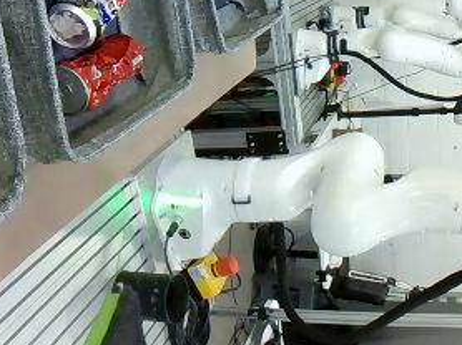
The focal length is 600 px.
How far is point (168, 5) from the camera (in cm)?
68.1
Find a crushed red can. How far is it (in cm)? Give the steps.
Location: (93, 72)
Endpoints: (87, 53), (110, 94)
Apparent size = sqrt((110 - 87)^2 + (94 - 53)^2) = 47 px
Physical size: about 4.6 cm
Depth = focal length * physical size / apparent size = 600 * 4.6 / 47 = 58.7 cm
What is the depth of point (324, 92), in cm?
259.8
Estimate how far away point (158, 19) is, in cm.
69.0
